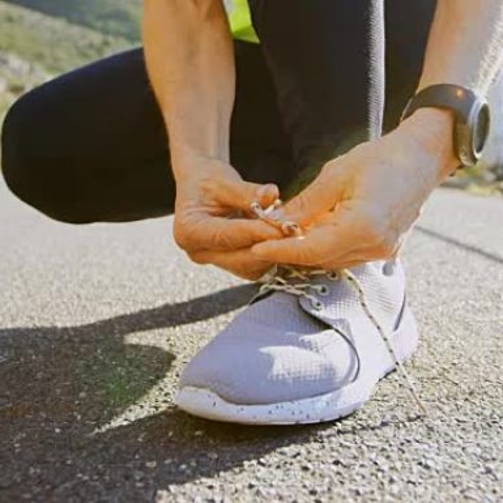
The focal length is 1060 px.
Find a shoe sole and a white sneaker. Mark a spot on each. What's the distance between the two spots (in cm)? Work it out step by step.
Shoe sole: at (305, 405), depth ≈ 80.4 cm
White sneaker: at (305, 348), depth ≈ 83.3 cm
Offset in the image plane ≈ 4.1 cm
Depth offset = 83.3 - 80.4 = 2.9 cm
Distance = √(offset in the image plane² + depth offset²) = √(4.1² + 2.9²) = 5.0 cm
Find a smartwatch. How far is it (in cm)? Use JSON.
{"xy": [463, 115], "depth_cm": 82.0}
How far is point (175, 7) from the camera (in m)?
1.044
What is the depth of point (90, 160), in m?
1.224
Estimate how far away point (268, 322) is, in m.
0.856
